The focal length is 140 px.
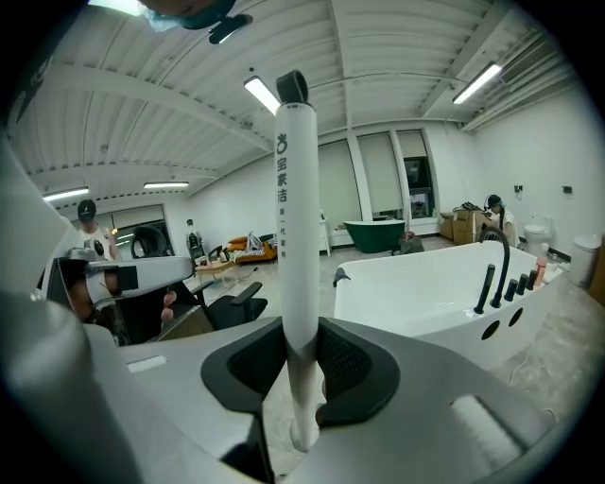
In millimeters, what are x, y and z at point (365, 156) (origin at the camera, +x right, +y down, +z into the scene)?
(1392, -1955, 2709)

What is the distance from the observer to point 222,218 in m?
4.032

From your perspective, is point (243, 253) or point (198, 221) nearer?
point (243, 253)

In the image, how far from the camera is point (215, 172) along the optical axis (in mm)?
3355

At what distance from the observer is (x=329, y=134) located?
2.719m

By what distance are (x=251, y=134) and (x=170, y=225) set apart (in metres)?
3.890

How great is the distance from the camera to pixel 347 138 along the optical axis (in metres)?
2.632

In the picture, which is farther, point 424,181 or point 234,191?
point 234,191

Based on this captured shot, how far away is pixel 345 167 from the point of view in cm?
291.8

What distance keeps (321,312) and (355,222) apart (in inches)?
75.63

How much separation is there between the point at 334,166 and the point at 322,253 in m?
2.034

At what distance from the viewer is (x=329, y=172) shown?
3.056m

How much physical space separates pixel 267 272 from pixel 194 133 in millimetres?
2876

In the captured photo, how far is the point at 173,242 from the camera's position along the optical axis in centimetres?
371.1

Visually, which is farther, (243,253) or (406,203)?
(243,253)

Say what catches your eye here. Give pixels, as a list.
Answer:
- white bathtub (426, 283)

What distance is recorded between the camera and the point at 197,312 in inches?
17.93

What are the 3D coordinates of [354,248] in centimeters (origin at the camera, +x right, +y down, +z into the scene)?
(118.7, 8.5, 310.9)
